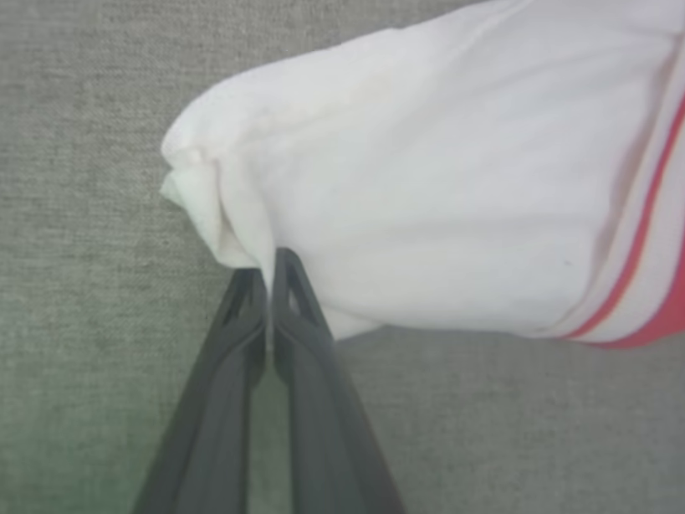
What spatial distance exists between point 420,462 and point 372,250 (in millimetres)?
57

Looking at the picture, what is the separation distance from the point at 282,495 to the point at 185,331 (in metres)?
0.047

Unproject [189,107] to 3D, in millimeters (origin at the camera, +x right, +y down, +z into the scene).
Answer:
(-39, -38, 99)

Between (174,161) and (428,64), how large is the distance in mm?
75

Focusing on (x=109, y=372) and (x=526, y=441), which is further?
(x=526, y=441)

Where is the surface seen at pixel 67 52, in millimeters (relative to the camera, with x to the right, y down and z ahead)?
(-73, -54, 95)

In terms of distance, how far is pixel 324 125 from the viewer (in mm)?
107

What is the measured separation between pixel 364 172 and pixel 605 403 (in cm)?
9.6

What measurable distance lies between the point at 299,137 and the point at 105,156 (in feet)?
0.164

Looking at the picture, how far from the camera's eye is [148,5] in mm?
102

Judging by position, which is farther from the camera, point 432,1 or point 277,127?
point 432,1

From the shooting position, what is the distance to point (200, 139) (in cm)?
9.6

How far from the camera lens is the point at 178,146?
96mm

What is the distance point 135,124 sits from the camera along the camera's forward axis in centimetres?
9.8

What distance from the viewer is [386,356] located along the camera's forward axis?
111 millimetres

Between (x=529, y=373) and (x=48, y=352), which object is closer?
(x=48, y=352)

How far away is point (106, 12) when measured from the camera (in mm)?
99

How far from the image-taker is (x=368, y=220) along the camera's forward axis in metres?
0.105

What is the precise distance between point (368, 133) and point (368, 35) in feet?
0.102

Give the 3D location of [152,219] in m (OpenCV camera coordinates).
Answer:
(-0.048, -0.009, 0.097)

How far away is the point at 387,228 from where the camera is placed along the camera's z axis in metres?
0.106
